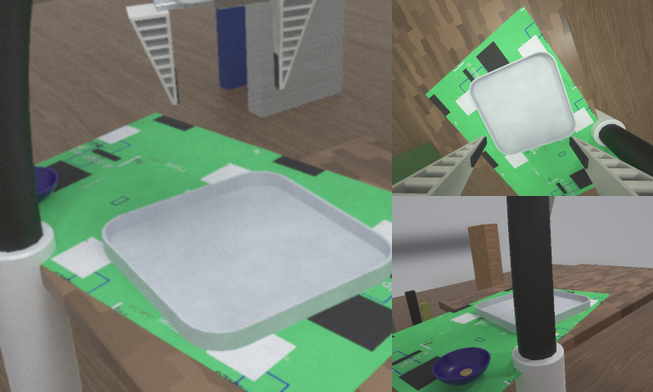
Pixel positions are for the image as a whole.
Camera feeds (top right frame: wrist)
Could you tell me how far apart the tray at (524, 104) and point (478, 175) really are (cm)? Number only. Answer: 161.2
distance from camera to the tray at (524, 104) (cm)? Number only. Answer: 32.6
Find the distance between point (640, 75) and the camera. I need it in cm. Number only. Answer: 104.7
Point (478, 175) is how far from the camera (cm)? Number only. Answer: 142.9
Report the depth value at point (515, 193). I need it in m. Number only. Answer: 1.466
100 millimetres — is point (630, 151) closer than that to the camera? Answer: no
